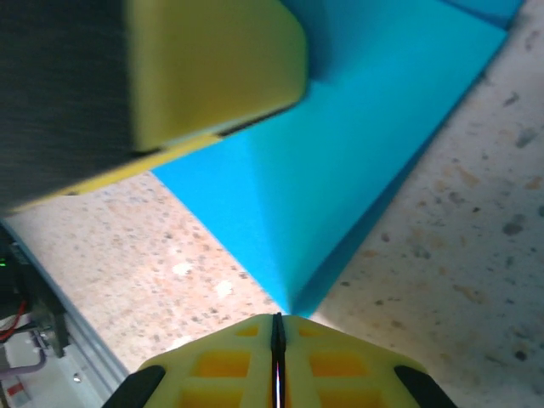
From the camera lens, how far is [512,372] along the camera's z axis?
0.069 m

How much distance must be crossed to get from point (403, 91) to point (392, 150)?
0.49 inches

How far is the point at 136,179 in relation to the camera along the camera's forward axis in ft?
0.499

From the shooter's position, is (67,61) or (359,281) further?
(359,281)

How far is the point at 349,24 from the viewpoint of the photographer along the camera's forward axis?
0.232 feet

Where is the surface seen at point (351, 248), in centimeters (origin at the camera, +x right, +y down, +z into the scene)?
(2.0, 1.1, 8.7)

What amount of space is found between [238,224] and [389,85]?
0.065m

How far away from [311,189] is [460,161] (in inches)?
1.43

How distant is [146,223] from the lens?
15.7 centimetres

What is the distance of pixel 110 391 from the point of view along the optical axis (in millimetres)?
275

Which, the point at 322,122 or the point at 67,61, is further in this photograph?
the point at 322,122

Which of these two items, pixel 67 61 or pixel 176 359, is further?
pixel 176 359

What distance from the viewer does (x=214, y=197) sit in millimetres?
118

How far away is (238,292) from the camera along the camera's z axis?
0.408 feet

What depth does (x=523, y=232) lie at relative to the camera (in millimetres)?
62

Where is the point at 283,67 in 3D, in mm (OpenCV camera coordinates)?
(2, -27, 65)

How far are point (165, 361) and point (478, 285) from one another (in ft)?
0.216
